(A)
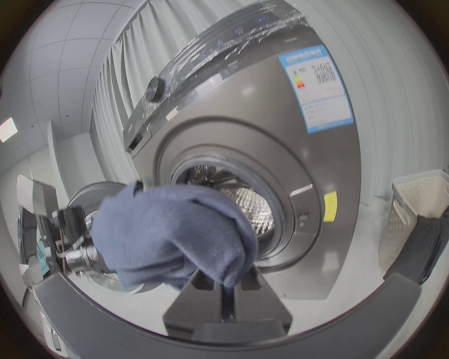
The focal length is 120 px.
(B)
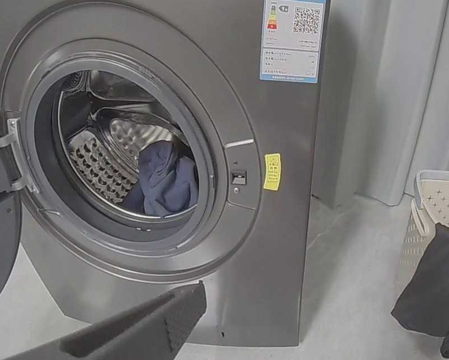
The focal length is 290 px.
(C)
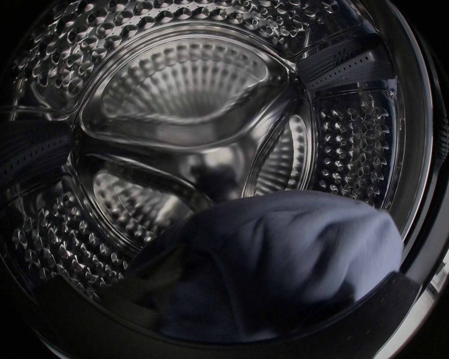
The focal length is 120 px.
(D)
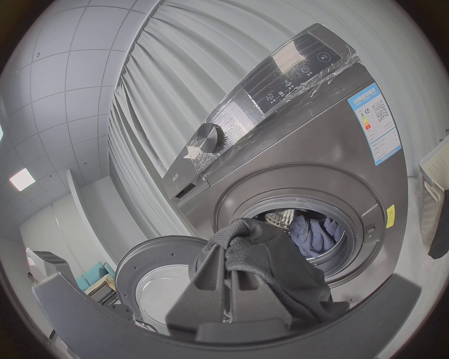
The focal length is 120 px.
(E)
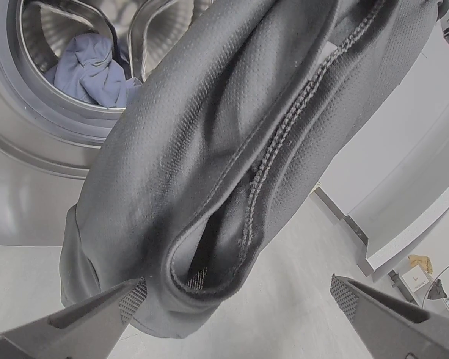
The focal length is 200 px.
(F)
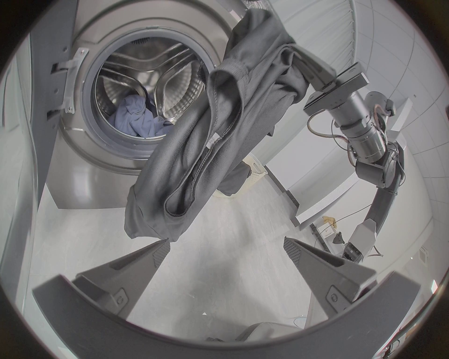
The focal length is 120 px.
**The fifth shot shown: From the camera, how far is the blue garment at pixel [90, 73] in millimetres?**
291

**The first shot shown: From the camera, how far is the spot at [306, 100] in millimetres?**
117

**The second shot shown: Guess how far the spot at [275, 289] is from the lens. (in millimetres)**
509

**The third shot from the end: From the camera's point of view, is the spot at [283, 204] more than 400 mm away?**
No.

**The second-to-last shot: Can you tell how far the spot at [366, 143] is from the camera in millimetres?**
1854

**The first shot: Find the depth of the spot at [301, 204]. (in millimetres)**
181

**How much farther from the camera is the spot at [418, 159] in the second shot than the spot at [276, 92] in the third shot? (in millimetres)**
748

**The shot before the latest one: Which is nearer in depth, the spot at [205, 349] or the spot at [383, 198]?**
spot at [205, 349]

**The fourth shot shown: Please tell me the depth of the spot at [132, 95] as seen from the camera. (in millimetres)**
1132

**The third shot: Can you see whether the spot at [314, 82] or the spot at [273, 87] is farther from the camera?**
spot at [273, 87]

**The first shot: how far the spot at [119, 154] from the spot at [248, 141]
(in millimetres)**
1806

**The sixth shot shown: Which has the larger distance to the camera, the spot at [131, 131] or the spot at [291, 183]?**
spot at [291, 183]

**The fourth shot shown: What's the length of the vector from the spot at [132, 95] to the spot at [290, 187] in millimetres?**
1942

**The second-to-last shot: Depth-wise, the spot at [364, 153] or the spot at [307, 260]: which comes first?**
spot at [307, 260]

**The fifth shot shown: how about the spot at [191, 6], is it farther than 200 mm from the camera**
Yes.

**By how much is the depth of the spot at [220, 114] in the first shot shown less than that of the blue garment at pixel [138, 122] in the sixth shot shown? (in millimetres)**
149

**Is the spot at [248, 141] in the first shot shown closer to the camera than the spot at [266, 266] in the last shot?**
Yes.

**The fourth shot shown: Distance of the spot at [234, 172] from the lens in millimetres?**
243

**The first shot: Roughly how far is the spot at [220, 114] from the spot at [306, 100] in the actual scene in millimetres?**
123

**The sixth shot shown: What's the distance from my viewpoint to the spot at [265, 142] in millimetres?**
1746

